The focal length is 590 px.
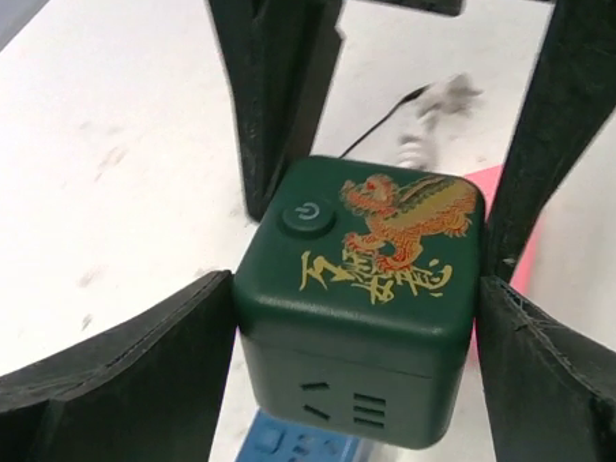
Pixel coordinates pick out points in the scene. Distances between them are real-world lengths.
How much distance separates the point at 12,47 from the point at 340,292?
65.4 centimetres

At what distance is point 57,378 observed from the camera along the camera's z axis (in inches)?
3.37

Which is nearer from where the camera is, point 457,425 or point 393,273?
point 393,273

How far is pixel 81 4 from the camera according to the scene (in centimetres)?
68.0

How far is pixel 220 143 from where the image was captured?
547 mm

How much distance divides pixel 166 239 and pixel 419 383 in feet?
1.306

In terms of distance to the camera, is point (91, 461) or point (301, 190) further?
point (301, 190)

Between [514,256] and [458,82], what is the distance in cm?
42.4

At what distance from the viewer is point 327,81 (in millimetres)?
181

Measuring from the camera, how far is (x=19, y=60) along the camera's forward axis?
25.56 inches

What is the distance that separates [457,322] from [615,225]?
37.3 centimetres

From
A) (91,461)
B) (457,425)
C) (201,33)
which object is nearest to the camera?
(91,461)

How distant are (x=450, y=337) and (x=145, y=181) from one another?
17.85 inches

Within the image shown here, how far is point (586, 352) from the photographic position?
0.090 meters

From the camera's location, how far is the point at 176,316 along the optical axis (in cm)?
11.3

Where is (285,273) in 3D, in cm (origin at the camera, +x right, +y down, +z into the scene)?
(-0.5, 1.0, 13.9)

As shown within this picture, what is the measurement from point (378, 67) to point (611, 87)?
0.466 metres

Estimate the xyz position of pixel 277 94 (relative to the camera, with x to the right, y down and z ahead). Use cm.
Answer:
(-0.8, -3.6, 15.5)

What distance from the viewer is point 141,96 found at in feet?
1.948

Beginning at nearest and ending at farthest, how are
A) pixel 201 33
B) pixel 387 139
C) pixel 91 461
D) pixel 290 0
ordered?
pixel 91 461, pixel 290 0, pixel 387 139, pixel 201 33

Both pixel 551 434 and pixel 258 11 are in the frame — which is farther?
pixel 258 11

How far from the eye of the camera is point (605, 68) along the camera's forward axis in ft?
0.360

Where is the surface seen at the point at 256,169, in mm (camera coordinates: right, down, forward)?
(-13, -16, 161)
